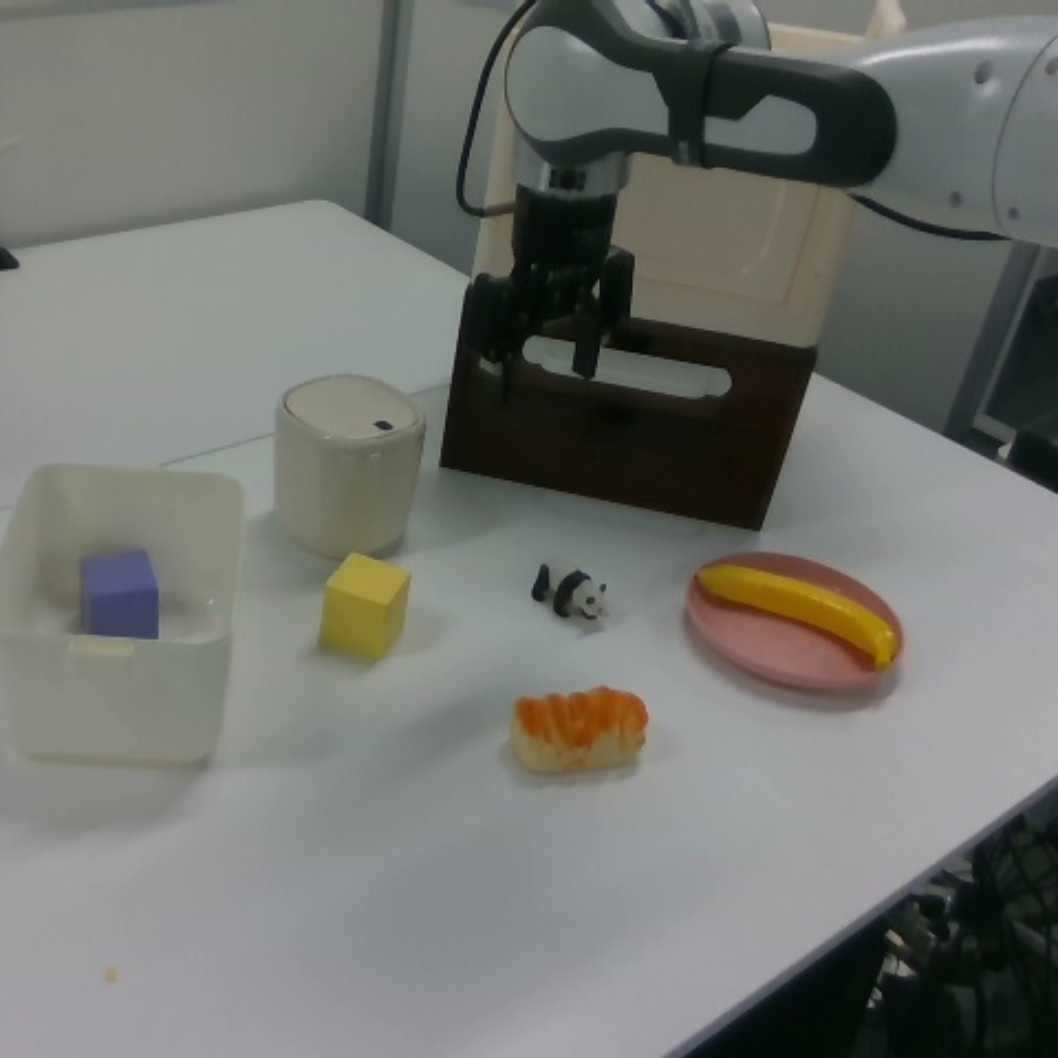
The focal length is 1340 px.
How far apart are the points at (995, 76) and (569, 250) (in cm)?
35.8
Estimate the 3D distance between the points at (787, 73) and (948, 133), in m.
0.087
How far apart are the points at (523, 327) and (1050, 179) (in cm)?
42.6
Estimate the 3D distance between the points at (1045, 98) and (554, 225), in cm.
38.1
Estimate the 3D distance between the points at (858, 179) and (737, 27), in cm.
18.7
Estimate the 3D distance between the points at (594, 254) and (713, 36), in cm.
19.8
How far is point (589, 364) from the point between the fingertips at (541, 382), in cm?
4.5
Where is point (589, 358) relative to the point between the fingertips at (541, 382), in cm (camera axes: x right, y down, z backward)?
4.1, -2.1, -0.9
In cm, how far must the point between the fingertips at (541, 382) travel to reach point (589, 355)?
4.7
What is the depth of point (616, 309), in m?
1.076
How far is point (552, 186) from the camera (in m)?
0.954
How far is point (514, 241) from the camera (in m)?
1.008
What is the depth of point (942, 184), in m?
0.688
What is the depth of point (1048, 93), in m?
0.639
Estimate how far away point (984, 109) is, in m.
0.662
